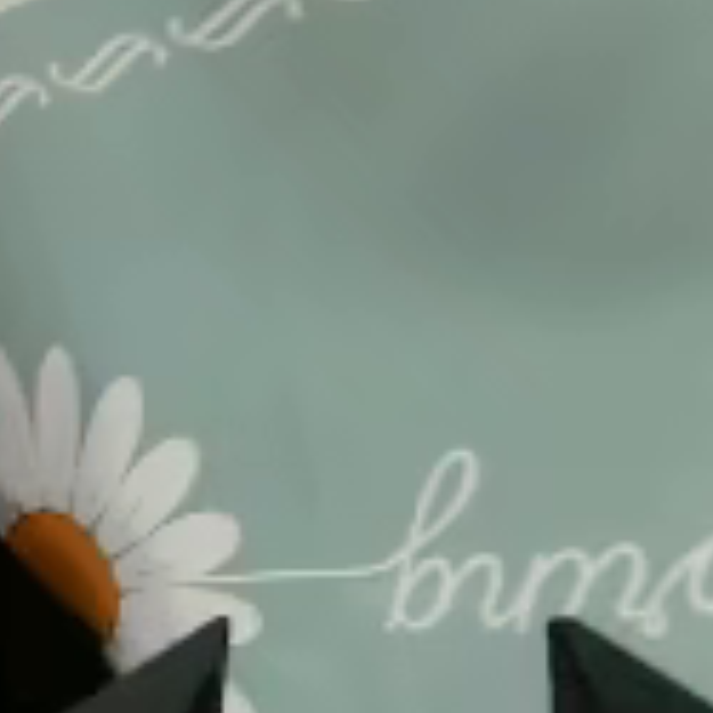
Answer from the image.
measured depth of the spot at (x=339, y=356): 0.273 m.
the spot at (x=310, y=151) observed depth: 0.269 m.
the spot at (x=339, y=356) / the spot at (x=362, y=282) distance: 0.017 m.
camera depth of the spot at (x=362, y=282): 0.268 m.
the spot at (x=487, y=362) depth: 0.255 m.
